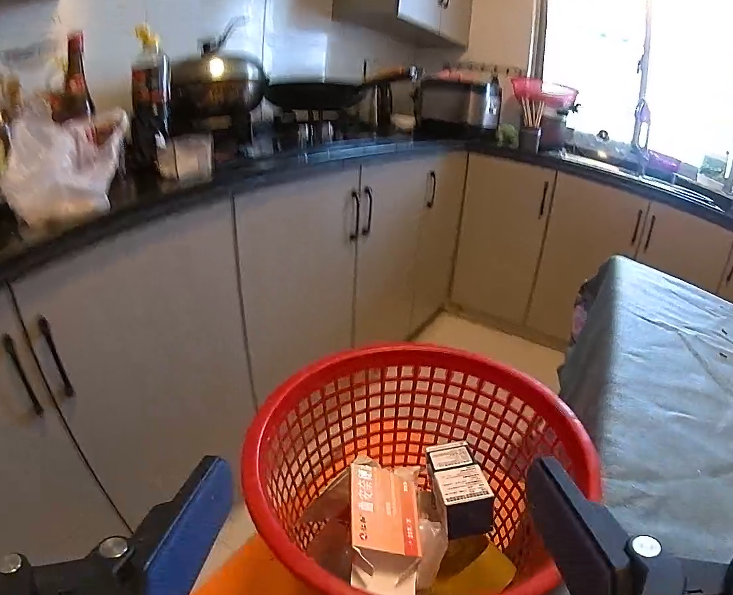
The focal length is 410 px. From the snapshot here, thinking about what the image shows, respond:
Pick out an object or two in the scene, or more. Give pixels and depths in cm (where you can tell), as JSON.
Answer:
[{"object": "orange-and-white carton", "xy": [386, 515], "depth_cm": 21.3}, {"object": "red mesh basket", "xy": [316, 399]}, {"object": "black box", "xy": [459, 494], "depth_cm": 24.6}]

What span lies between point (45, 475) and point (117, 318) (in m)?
0.27

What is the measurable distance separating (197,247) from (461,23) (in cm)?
181.2

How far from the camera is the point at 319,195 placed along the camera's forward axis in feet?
2.80

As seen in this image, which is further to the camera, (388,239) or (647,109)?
(647,109)

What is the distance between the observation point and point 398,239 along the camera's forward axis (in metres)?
1.23

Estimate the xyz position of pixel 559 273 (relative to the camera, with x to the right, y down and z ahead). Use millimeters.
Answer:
(754, -110, 1491)

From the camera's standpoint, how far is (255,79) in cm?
83.8

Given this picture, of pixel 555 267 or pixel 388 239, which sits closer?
pixel 388 239

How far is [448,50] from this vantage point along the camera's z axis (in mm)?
1873

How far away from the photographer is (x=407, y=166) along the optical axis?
114.5cm

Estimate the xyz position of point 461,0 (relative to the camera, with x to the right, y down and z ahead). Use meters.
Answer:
(0.437, -1.476, 1.589)

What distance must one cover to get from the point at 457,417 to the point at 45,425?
548mm

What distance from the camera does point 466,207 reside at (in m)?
1.62

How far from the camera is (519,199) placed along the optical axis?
58.39 inches

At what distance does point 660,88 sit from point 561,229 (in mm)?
1026

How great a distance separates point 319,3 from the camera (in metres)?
1.30

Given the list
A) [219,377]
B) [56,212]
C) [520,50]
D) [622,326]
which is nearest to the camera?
[622,326]
